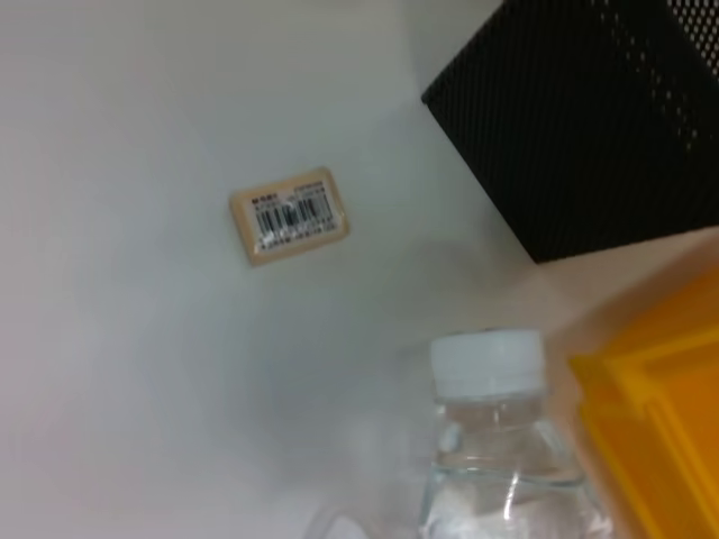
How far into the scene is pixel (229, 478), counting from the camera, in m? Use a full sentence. In camera coordinates, pixel (229, 478) has a depth of 0.205 m.
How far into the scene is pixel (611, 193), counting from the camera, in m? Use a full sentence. In camera coordinates, pixel (611, 193) has a depth of 0.177 m.
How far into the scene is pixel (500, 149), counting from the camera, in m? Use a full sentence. In camera coordinates, pixel (500, 149) has a depth of 0.209 m.
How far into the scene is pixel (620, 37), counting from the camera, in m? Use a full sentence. In camera coordinates, pixel (620, 37) has a depth of 0.141 m.
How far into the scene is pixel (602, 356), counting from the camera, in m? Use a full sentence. In camera coordinates, pixel (602, 356) has a depth of 0.178 m.
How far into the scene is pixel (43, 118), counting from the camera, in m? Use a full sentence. In camera coordinates, pixel (43, 118) has a depth of 0.205 m.
